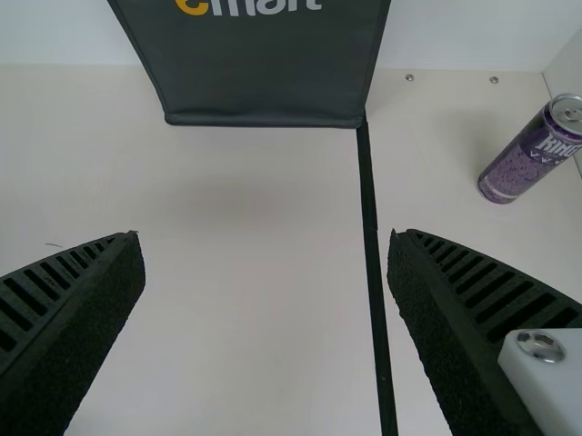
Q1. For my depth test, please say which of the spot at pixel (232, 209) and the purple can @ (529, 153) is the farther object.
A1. spot at pixel (232, 209)

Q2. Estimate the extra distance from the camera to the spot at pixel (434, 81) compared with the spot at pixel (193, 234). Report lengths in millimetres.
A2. 123

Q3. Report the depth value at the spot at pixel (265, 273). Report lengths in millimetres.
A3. 444

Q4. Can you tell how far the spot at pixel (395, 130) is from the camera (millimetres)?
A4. 542

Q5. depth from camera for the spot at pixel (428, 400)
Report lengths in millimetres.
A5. 388

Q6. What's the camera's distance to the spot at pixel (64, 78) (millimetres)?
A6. 576

